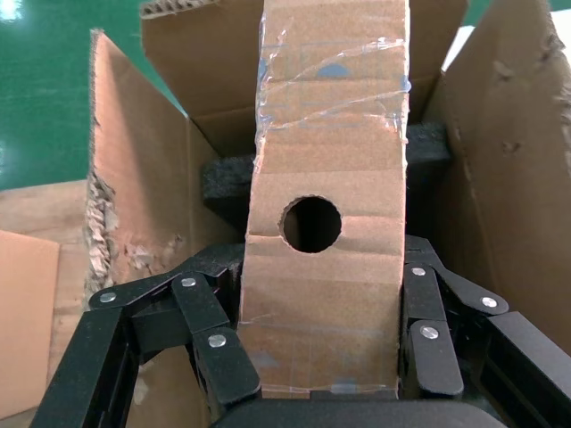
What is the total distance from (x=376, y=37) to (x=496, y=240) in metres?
0.26

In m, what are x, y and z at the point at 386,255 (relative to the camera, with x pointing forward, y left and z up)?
(0.120, -0.032, -0.013)

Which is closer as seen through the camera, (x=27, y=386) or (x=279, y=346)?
(x=279, y=346)

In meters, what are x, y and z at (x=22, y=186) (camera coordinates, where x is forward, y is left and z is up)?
(1.242, 0.806, 0.083)

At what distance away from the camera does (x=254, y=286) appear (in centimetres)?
12.9

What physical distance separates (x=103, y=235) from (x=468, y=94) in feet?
1.05

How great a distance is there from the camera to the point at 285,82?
136 millimetres

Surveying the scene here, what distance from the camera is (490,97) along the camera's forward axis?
309mm

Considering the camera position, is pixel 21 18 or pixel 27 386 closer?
pixel 27 386

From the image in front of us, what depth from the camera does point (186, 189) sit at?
38.2cm

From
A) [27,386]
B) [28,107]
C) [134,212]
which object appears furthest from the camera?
[28,107]

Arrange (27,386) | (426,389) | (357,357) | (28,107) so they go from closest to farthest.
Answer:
(426,389)
(357,357)
(27,386)
(28,107)

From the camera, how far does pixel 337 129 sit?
130 mm

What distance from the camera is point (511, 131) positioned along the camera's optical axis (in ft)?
0.94

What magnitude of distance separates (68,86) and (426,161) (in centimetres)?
131.1

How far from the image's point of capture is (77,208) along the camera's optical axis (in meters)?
1.10

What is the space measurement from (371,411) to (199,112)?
389mm

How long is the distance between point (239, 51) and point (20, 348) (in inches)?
36.17

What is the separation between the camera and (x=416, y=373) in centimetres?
8.2

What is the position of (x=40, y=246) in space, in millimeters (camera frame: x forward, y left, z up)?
(989, 600, -80)

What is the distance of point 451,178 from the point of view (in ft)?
1.34

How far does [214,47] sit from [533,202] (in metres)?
0.28

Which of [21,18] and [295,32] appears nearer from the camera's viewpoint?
[295,32]
